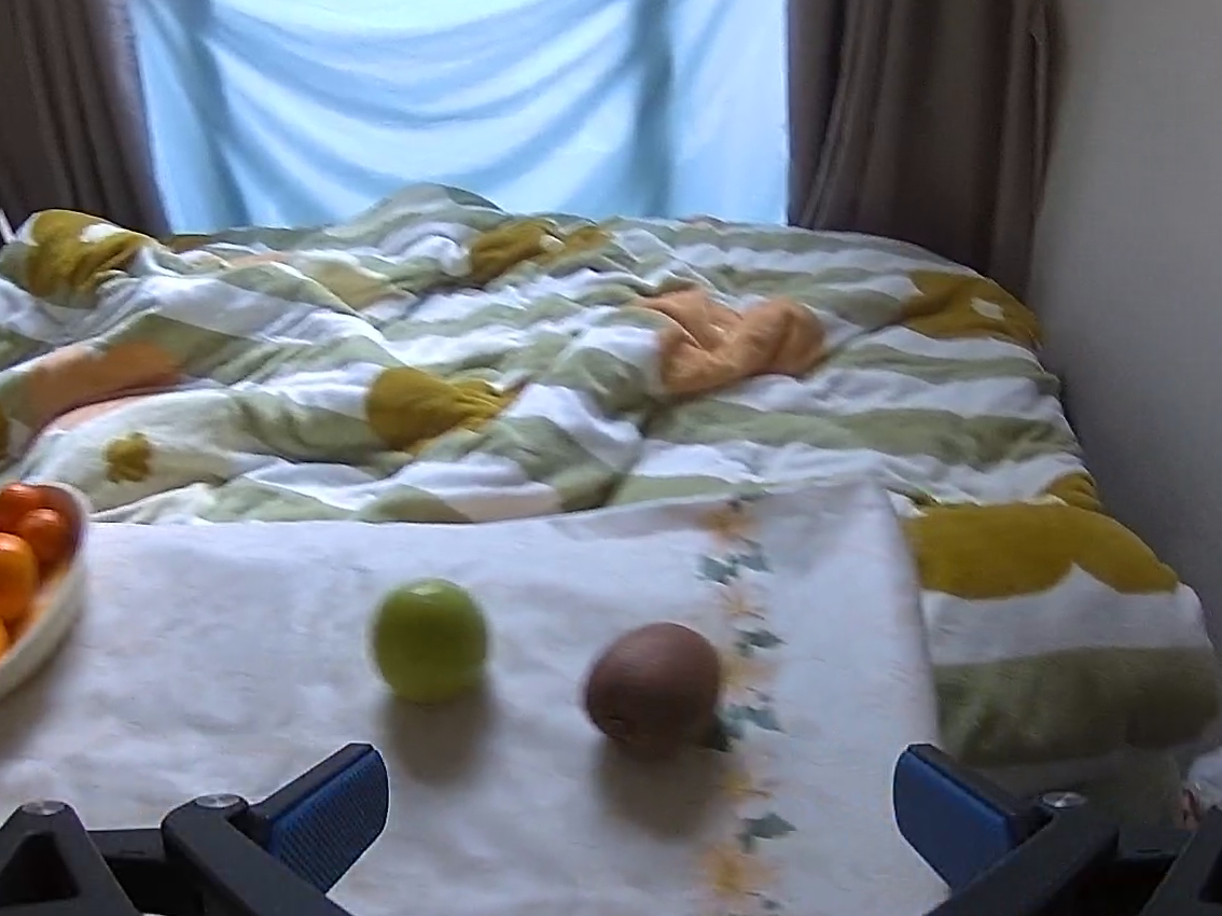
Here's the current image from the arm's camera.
If this photo were flipped top to bottom, would the brown kiwi appear to the right or left of the green apple?
A. left
B. right
Answer:
B
Suppose two grippers wait at opposite side edges of the image. Which one, right or left, has the shorter reach to the white cloth at <248, 634>?
A. right
B. left
Answer:
B
In a mirror-image copy of the picture, is the green apple farther right than the brown kiwi?
A. no
B. yes
Answer:
B
